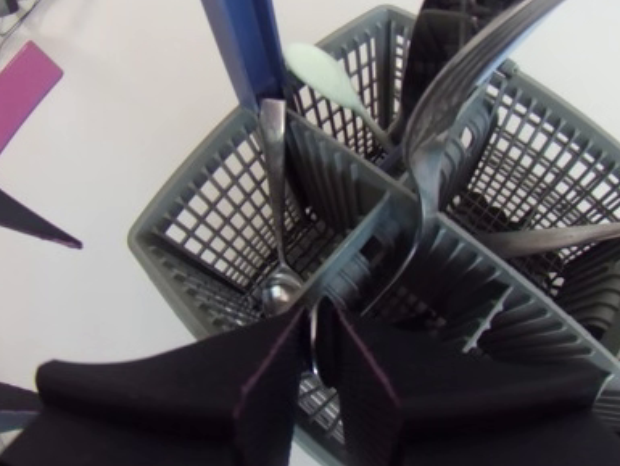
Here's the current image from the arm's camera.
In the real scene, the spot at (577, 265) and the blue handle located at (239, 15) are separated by 18.4 cm, point to point.
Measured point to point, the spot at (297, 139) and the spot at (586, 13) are 41.0 cm apart.
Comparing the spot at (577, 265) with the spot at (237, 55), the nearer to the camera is the spot at (237, 55).
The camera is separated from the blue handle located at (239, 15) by 8.4 cm.
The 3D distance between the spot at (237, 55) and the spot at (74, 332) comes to 25.4 cm.
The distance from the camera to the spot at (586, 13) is 27.2 cm.
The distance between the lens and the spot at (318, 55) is 12.3 cm.
